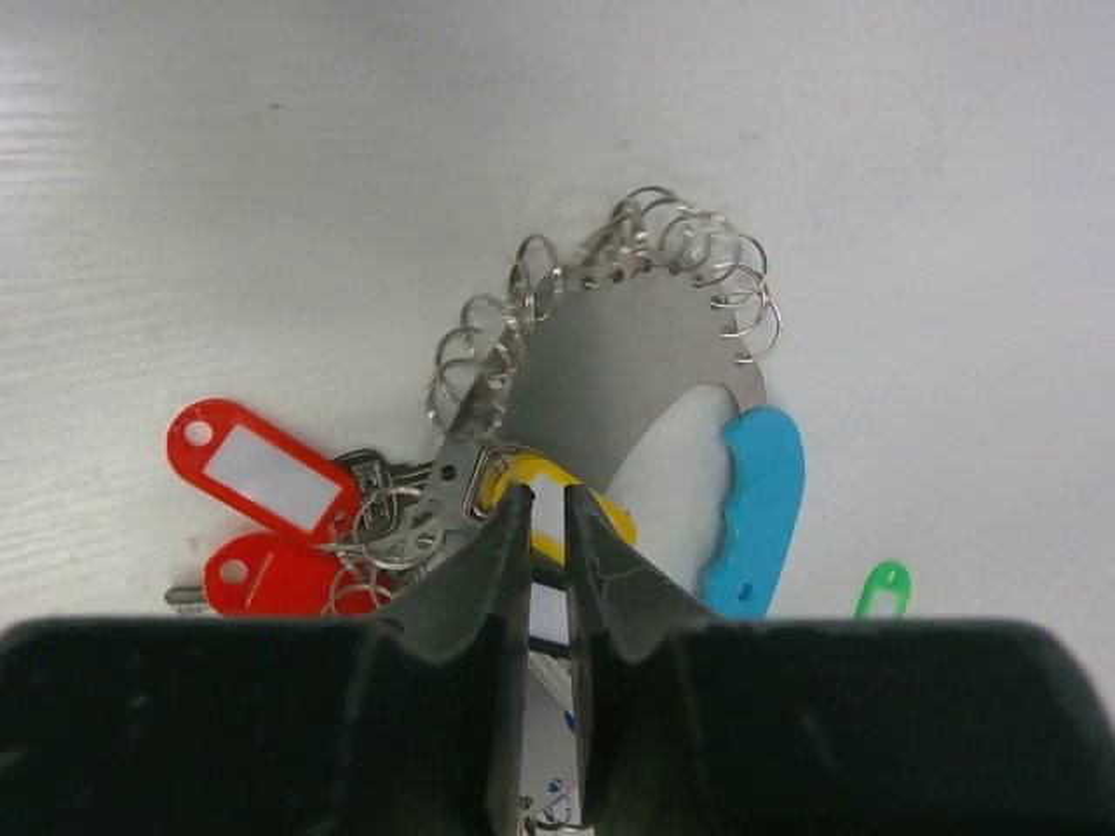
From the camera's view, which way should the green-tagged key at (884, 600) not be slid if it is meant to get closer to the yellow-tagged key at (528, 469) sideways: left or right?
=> Right.
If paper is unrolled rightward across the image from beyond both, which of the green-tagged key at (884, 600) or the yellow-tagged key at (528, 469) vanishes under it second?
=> The green-tagged key.
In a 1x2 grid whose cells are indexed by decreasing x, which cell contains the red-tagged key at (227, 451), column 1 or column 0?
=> Column 1.
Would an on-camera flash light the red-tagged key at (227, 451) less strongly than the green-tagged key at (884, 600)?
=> No.
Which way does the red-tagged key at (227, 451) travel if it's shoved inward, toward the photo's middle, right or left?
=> Right.
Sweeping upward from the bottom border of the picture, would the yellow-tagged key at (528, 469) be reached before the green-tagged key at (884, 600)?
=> No.
